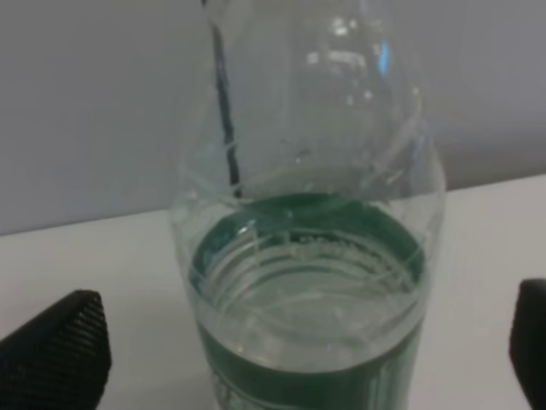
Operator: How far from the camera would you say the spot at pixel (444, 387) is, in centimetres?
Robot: 21.8 cm
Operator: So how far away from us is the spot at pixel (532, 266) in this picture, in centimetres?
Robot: 26.9 cm
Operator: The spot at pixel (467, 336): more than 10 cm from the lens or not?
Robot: Yes
